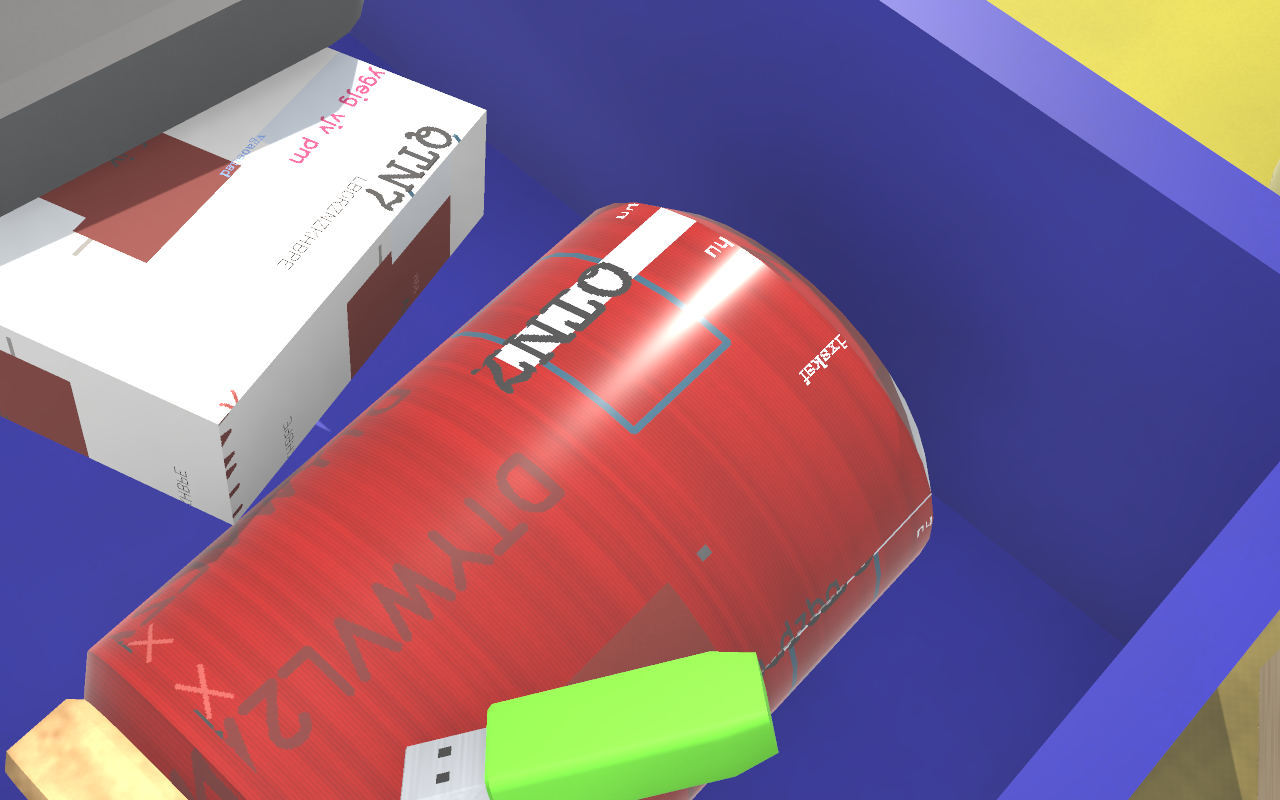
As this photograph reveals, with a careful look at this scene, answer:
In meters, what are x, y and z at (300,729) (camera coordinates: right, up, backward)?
(-0.046, -0.045, -0.232)

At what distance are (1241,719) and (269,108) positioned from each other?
0.211m

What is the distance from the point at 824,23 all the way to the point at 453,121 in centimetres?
6.8

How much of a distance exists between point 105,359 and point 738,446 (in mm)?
95

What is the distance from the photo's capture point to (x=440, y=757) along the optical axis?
8.97 inches

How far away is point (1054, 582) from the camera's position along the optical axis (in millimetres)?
332

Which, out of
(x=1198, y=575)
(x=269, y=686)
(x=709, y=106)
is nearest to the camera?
(x=1198, y=575)

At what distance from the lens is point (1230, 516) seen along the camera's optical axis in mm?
276

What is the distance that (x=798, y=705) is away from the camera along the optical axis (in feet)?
1.056

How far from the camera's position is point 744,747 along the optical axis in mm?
217

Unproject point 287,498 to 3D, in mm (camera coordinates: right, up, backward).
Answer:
(-54, -15, -262)

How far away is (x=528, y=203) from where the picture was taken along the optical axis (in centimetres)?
37.5

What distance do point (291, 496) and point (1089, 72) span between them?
0.438 feet

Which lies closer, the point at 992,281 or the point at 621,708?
the point at 621,708

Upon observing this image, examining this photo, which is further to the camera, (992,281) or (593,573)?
(992,281)

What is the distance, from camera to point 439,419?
0.260 m

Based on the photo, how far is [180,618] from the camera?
0.248m

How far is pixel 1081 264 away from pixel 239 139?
138 millimetres

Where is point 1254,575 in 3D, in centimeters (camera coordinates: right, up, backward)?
(7.5, -2.1, -20.9)

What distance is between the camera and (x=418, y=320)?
0.360 meters

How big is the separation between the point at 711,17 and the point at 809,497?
8.3 centimetres

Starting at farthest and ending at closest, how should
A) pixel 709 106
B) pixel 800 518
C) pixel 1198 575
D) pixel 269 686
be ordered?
pixel 709 106, pixel 800 518, pixel 269 686, pixel 1198 575

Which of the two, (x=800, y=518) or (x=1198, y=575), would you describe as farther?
(x=800, y=518)
